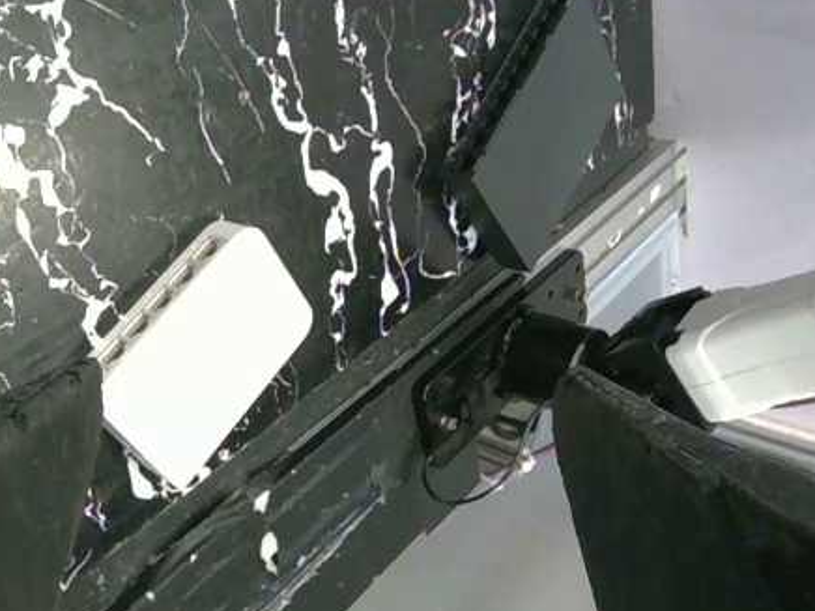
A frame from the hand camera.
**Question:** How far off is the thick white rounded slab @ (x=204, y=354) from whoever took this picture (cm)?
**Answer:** 34.9cm

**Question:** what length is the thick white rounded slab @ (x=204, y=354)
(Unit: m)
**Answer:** 0.104m

